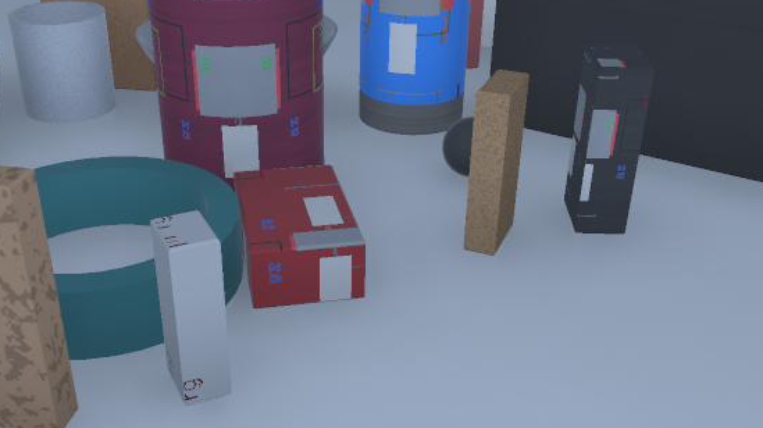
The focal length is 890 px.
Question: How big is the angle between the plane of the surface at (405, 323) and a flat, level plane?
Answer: 0°

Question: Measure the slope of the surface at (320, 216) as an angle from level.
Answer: 0°

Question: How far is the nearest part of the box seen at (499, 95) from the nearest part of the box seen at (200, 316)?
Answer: 10.7 cm

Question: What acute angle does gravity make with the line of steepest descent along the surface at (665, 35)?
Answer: 0°

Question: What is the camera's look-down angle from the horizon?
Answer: 28°

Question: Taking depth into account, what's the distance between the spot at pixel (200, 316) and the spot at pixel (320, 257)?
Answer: 6.0 cm

